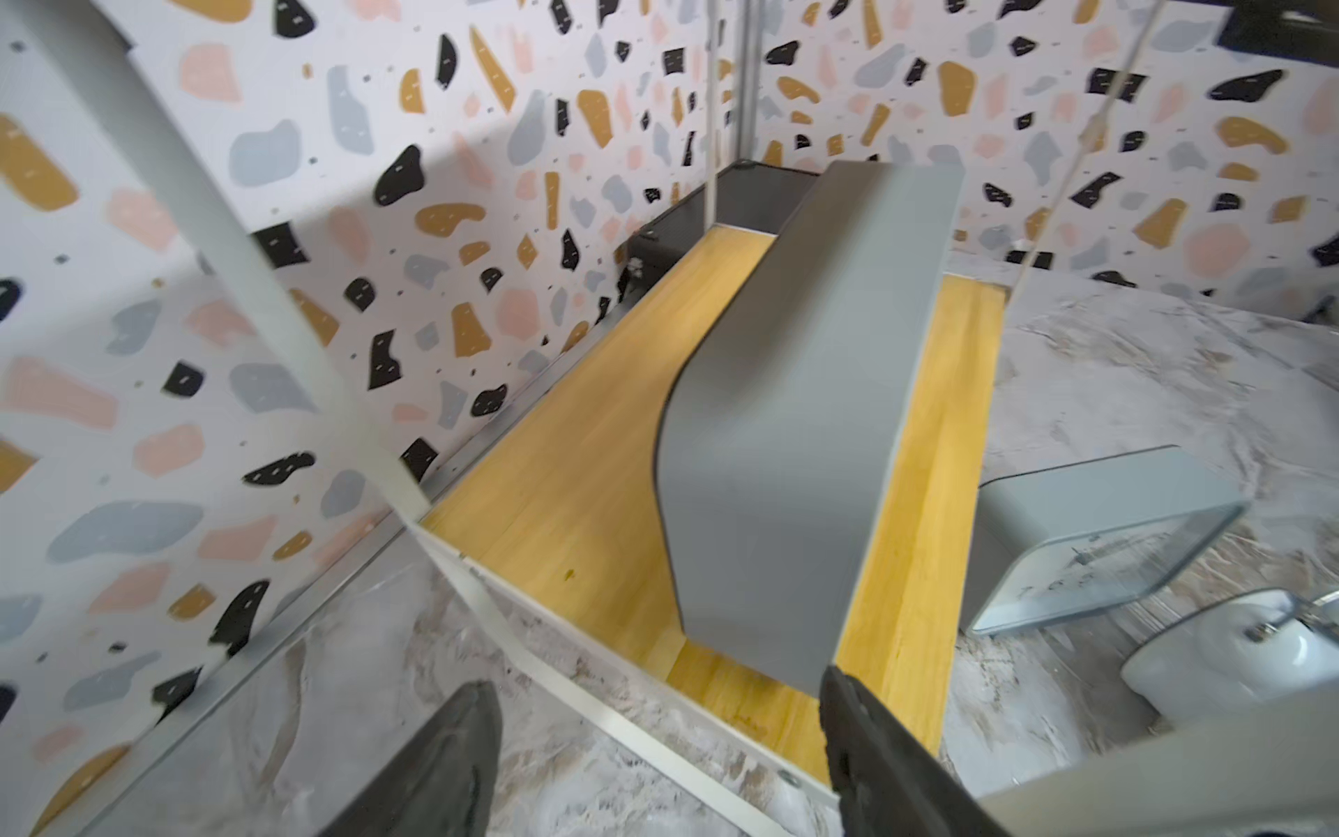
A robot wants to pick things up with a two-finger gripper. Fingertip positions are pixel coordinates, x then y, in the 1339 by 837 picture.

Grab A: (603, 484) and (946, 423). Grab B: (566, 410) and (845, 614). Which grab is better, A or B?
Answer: A

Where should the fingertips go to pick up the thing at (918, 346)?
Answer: [[687, 342], [972, 381]]

